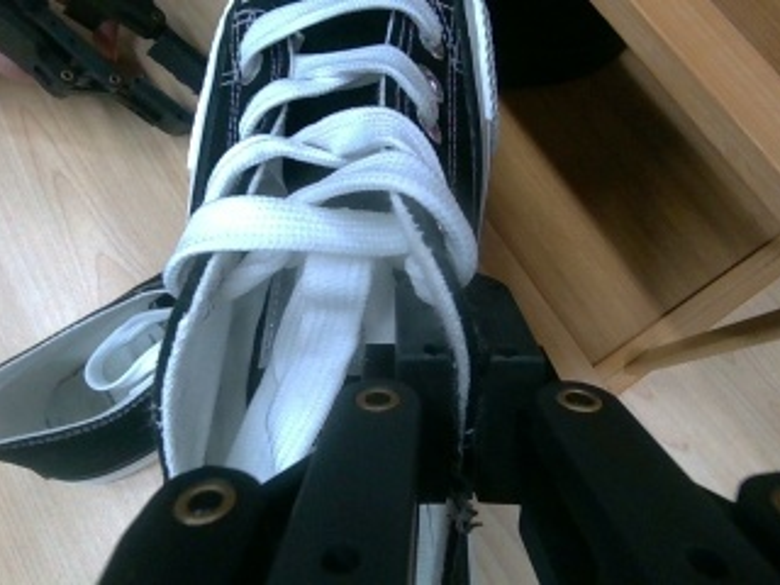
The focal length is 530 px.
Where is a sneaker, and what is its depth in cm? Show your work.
Pixel: (15, 425)
Endpoints: (48, 340), (124, 473)
Apparent span = √((124 - 48)² + (473 - 340)²) = 153 px
Physical span ≈ 6.8 cm
Depth = focal length · physical span / apparent span = 530 · 6.8 / 153 = 23.6 cm
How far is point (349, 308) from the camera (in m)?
0.108
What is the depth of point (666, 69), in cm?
13.5
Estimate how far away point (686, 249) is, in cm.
32.4
